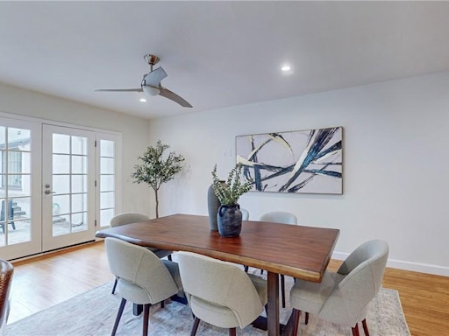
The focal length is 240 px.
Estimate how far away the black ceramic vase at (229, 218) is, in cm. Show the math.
Endpoints: (229, 204), (229, 237)
Real size ≈ 26.1 cm
Apparent size = 237 − 204 = 33 px
Distance = focal length × real size / apparent size = 240 × 26.1 / 33 = 189.8 cm
